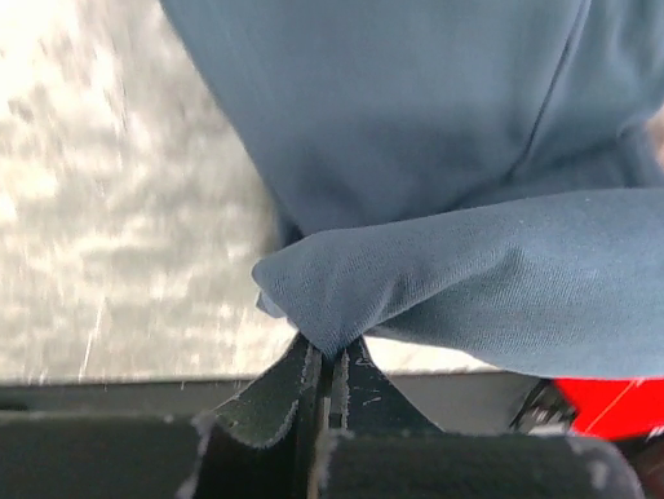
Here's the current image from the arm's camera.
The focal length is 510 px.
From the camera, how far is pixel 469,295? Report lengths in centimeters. 13.3 centimeters
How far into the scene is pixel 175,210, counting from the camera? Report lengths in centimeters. 23.0 centimeters
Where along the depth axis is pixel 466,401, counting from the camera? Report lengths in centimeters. 43.9 centimeters
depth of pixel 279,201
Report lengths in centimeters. 24.1 centimeters
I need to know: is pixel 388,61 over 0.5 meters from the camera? No
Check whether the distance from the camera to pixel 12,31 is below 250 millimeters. Yes
